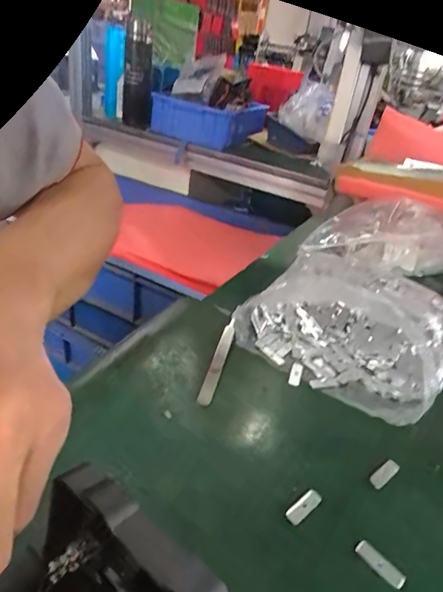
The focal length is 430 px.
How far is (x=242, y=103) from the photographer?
982 millimetres

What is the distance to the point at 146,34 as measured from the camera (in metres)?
0.913

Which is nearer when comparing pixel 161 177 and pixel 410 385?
pixel 410 385

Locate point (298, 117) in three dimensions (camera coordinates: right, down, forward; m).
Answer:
(0.173, -0.399, 0.962)

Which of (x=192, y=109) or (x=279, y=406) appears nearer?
(x=279, y=406)

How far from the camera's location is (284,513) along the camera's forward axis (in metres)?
0.242

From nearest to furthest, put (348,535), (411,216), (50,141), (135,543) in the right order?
(135,543) → (348,535) → (50,141) → (411,216)

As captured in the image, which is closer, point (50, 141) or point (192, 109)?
point (50, 141)

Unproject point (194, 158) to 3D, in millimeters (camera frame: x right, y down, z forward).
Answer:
(-61, -312, 976)

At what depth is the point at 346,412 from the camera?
0.313m

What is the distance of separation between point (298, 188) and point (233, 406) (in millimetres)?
684

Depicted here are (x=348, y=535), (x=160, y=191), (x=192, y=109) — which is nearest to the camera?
(x=348, y=535)

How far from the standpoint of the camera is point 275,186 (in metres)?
0.944

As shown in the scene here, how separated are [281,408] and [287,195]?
2.313 feet

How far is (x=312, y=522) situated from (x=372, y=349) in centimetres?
17.3

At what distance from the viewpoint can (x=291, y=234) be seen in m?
0.976

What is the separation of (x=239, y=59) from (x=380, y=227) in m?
2.183

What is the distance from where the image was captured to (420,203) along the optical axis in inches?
20.66

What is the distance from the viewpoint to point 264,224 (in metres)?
1.019

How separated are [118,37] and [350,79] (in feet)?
1.718

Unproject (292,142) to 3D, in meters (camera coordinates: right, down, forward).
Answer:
(0.167, -0.362, 1.016)

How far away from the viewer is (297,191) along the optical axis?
910 mm

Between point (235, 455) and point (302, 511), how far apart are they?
52 mm
